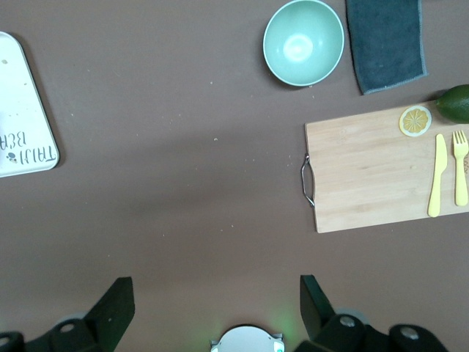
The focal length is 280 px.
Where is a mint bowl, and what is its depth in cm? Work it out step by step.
Location: (303, 36)
Edges: (263, 43), (344, 43)
Span in the image = 344 - 263 = 81 px
Physical span: about 13.4 cm
Depth = focal length * physical span / span in the image = 280 * 13.4 / 81 = 46.3 cm
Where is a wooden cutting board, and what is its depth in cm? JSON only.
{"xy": [374, 170], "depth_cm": 56.6}
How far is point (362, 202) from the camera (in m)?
0.586
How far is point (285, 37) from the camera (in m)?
0.502
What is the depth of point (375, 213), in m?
0.591
